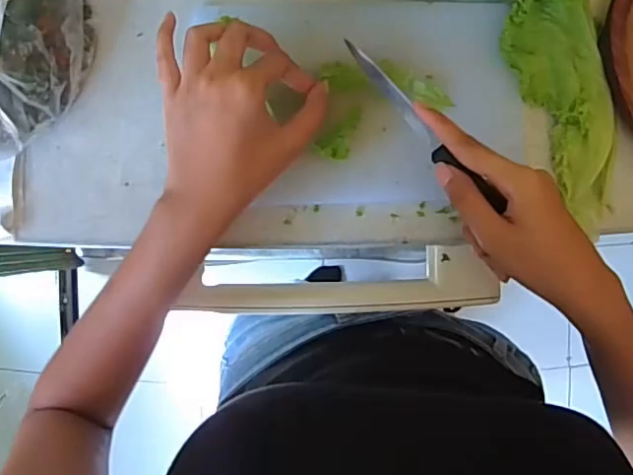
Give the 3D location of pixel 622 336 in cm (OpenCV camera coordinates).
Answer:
(19.6, 7.0, 35.5)

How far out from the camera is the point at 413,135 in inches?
16.38

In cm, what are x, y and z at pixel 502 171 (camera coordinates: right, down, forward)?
(11.2, -3.8, 35.1)

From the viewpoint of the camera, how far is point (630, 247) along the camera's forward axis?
1363mm

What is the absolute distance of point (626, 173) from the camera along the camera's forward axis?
42.3 cm

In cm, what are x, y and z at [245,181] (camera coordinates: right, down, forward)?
(-4.3, -3.3, 36.3)

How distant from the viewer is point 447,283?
0.451 metres

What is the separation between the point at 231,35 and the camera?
369 millimetres

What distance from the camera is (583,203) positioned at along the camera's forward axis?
42.3 cm

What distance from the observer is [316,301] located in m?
0.479

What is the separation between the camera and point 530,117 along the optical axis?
0.427 metres

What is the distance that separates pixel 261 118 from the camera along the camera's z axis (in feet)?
1.168
